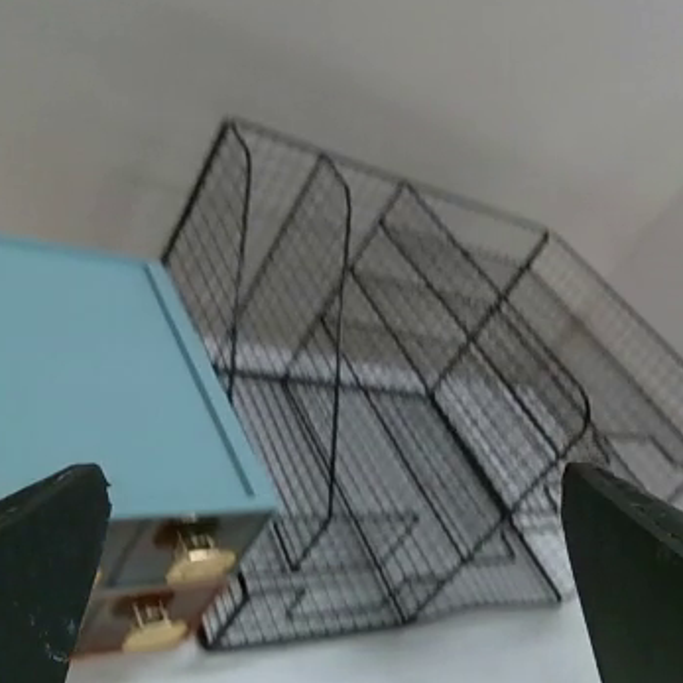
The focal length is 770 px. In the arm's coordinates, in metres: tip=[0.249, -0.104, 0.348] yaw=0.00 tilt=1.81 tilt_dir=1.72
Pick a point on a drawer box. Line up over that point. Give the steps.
Drawer box: at (52, 355)
Spot straight below the gripper: below the picture
Offset right in the picture ≈ -0.082 m
Offset up in the picture ≈ 0.261 m
Picture right, in the arm's axes = (cos(yaw), sin(yaw)) = (cos(0.00), sin(0.00)) = (1.000, 0.000)
Picture up, in the arm's axes = (-sin(yaw), cos(yaw)) = (0.000, 1.000)
Move = offset right × picture right + offset up × picture up = -0.082 × (1.000, 0.000) + 0.261 × (0.000, 1.000) = (-0.082, 0.261) m
Goal = tip + move = (0.249, -0.104) + (-0.082, 0.261) = (0.167, 0.157) m
Length of the move = √((-0.082)² + 0.261²) = 0.274 m
Lined up before moving (within 0.02 m)? 0.274 ≥ 0.02, so no
